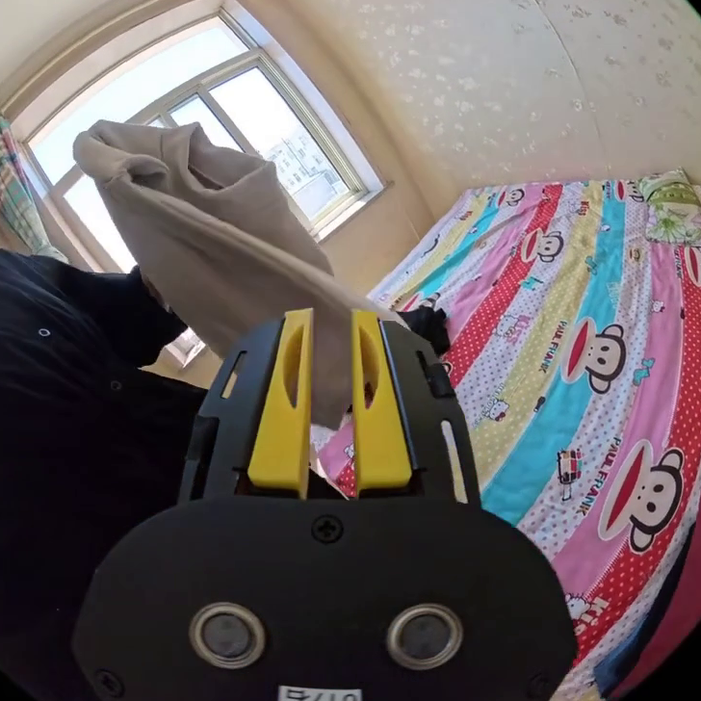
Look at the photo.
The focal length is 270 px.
**Question:** What depth would a depth sensor at the camera report for the point at (470, 350)?
**Answer:** 34.9 inches.

**Question:** Relative to the camera, is the black garment at pixel (428, 324) farther off than the point at (251, 90)? (yes/no)
**Answer:** No.

**Question:** closest to cam between the point at (438, 209) and the point at (523, 116)?
**Answer:** The point at (523, 116).

**Question:** Quick sanity check: the point at (365, 250) more than 100 inches out from the camera? (yes/no)
**Answer:** No.

**Question:** Say which is more distant from the camera: the point at (366, 189) or the point at (551, 287).
**Answer:** The point at (366, 189).

**Question:** Please determine how far apart the black garment at pixel (428, 324) and the point at (523, 116) are.
**Answer:** 54.2 inches.

**Question:** how far is it the point at (438, 209) to the point at (251, 90)
**Answer:** 73.5 inches.

